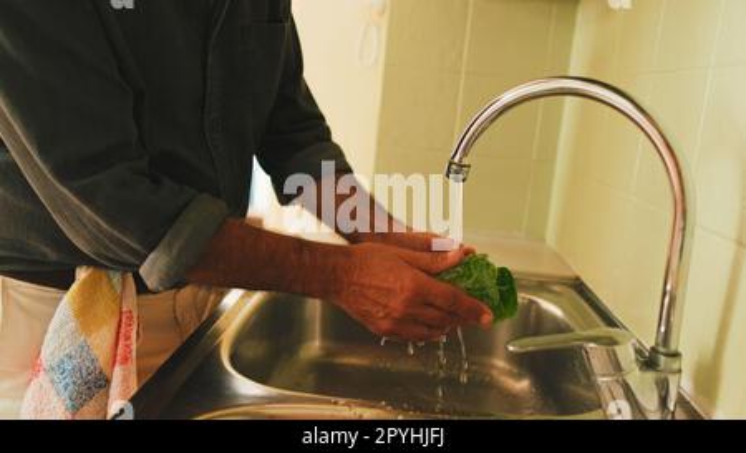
Estimate the distance that separates the point at 652,369 and the chrome faucet at 612,349. [millimeters]
Answer:
42mm.
The chrome faucet — depth in millimeters?
Answer:
803mm.
Which is the more distant of the point at 634,367 and the point at 295,370?
Answer:
The point at 295,370.
Is the point at 196,244 less than 500mm out from the lens? Write 1 for yes and 0 for no.
Answer:
0
Camera distance of the point at 652,369 in millimeters?
Answer:
773mm.
Tell me the distance between the point at 196,244 and the point at 295,370. [millimeters]
Answer:
321mm.
